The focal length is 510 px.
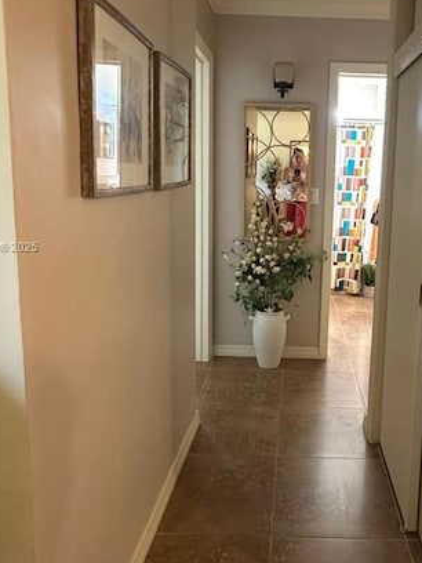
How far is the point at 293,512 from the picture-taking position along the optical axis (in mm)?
2196

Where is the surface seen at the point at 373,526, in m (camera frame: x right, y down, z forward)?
(0.67, 0.99, 2.07)

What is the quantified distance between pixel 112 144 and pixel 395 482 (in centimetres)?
185

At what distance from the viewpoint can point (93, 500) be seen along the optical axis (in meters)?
1.51

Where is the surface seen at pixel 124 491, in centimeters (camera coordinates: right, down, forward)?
(-26, 67, 178)

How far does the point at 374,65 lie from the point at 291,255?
1474 mm

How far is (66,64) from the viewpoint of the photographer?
1.21 meters

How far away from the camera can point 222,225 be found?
3.81 meters

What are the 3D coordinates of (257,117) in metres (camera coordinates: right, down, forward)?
(0.35, -1.19, 3.62)

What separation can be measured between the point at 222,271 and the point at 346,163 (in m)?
2.64

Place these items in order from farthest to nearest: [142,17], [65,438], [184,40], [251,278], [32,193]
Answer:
[251,278], [184,40], [142,17], [65,438], [32,193]

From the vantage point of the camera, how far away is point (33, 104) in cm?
108

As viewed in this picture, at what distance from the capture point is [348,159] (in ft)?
18.5

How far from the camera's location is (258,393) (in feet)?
10.9

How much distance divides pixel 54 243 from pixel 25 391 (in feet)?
1.02

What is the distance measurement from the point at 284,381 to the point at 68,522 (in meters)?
2.29

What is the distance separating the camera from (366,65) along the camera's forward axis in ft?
11.1

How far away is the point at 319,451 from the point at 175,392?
0.82m

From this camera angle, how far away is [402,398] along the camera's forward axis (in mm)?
2133

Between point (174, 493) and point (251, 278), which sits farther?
point (251, 278)

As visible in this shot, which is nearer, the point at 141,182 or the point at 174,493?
the point at 141,182

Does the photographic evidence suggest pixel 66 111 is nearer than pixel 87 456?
Yes

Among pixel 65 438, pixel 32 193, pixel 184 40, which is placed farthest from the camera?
pixel 184 40
